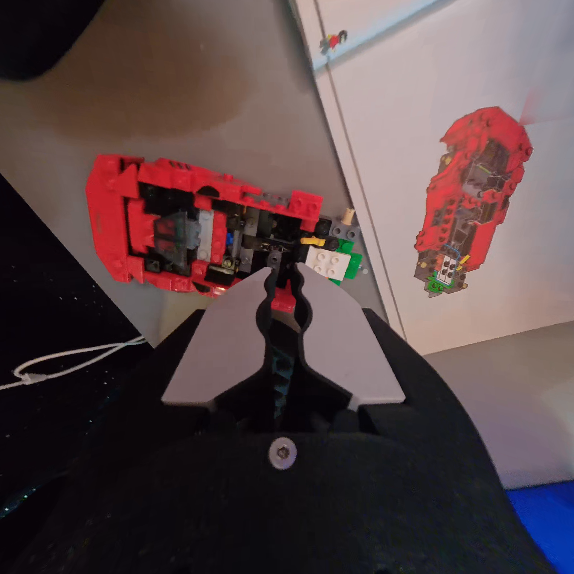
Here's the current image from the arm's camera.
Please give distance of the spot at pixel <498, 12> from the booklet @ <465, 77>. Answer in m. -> 0.021 m
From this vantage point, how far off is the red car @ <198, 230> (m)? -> 0.133 m
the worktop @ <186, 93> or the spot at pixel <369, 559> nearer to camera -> the spot at pixel <369, 559>
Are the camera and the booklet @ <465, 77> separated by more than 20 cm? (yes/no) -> no
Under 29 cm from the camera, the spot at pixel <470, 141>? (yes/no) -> yes
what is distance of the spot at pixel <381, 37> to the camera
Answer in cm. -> 10.5 cm
